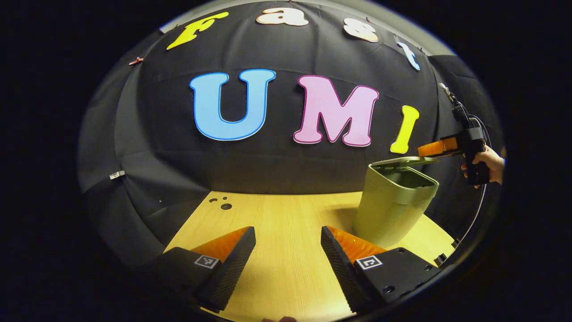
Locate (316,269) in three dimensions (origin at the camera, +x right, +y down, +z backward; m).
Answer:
(0.084, 0.340, -0.298)

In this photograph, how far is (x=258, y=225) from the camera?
493 millimetres

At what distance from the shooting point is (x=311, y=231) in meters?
0.465

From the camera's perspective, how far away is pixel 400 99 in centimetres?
43.7

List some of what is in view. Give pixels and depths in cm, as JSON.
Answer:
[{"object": "green plastic desktop bin", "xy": [393, 205], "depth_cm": 27.1}, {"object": "pale wooden desktop", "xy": [277, 232], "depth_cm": 46.1}]

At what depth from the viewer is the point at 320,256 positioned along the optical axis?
1.137 feet

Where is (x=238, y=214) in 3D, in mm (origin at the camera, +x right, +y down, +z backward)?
(-205, 240, -546)

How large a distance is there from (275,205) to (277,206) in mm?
11

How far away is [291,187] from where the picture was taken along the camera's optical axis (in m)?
0.664

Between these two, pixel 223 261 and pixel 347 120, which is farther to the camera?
pixel 347 120

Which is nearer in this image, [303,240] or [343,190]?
[303,240]

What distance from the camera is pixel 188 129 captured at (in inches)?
17.42

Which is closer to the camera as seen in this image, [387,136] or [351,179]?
[387,136]

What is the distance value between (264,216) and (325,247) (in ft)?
1.566

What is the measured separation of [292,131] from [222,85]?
1.051 ft

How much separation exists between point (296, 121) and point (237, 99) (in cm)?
22.8

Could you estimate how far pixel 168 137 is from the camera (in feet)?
1.441

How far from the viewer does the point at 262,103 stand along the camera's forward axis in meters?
0.436
